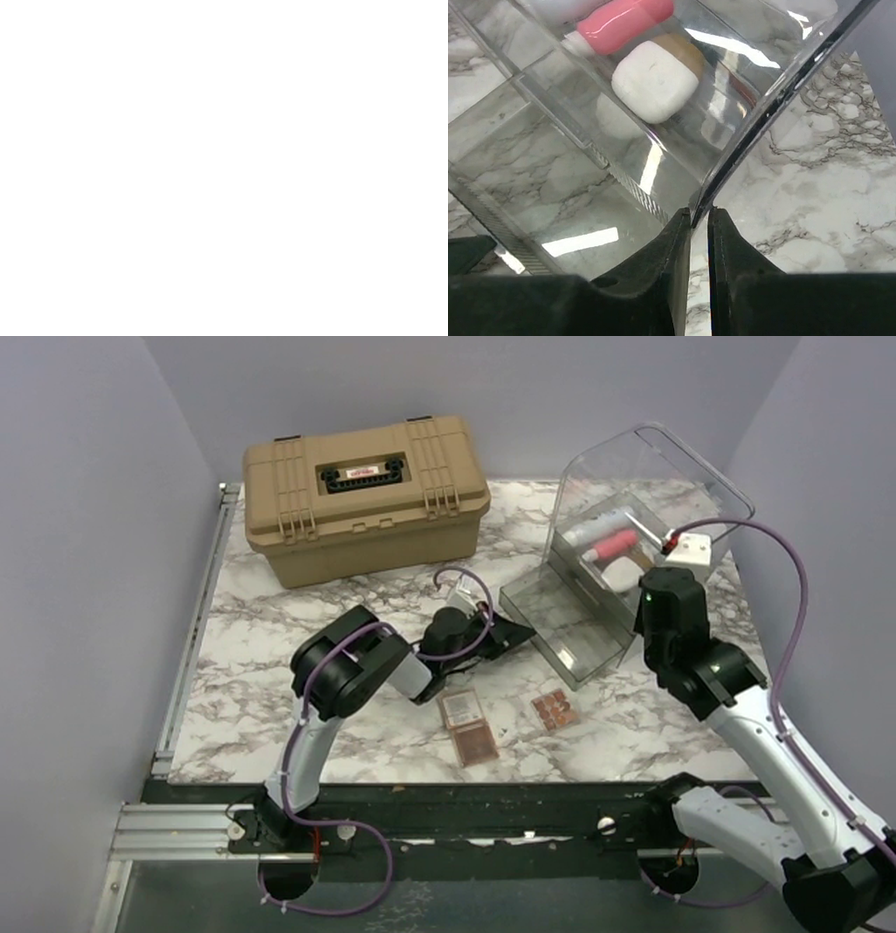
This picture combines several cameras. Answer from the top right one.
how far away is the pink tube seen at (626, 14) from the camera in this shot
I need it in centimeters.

26.1 cm

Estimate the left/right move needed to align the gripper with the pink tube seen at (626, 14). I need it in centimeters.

6.3 cm left

